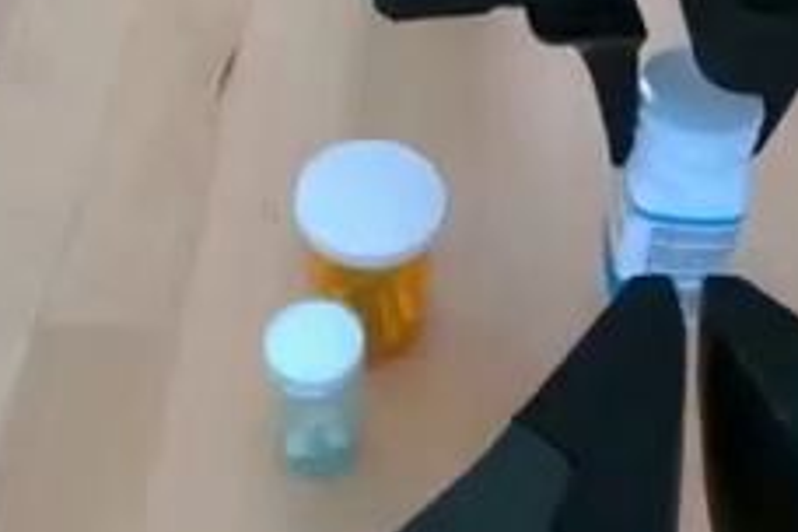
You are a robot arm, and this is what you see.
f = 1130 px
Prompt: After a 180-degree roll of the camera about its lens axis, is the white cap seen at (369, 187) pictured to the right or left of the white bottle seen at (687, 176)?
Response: right

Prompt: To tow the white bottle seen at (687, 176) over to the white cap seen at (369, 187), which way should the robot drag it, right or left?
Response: left

